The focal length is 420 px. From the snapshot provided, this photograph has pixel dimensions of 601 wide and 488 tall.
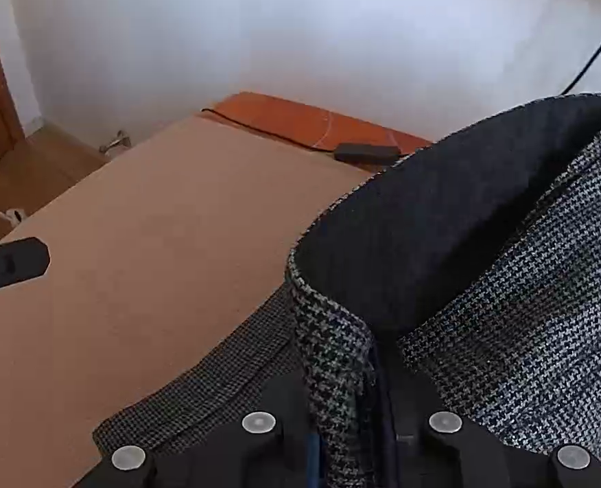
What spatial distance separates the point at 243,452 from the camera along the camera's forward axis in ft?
0.237

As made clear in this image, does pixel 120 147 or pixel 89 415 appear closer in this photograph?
pixel 89 415

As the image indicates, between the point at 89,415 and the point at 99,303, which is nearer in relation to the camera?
the point at 89,415

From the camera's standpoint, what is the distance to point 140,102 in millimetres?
810

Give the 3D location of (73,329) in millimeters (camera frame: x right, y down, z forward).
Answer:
(-177, 67, 288)

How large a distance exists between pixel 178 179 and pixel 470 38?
32.4 cm

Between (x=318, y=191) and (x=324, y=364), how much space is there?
0.304 m

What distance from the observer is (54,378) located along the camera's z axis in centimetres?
25.7

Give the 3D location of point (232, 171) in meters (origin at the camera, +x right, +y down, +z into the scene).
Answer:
(-0.070, -0.073, 0.420)

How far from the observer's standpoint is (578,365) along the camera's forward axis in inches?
3.60

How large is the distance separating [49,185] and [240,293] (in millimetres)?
1062

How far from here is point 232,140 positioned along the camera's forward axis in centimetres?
46.7

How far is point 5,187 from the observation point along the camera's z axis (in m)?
1.108

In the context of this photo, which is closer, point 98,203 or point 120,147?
point 98,203

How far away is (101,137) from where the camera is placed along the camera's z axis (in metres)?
1.051

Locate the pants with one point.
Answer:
(531,289)

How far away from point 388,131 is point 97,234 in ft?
1.094

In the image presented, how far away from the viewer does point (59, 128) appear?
4.188 feet
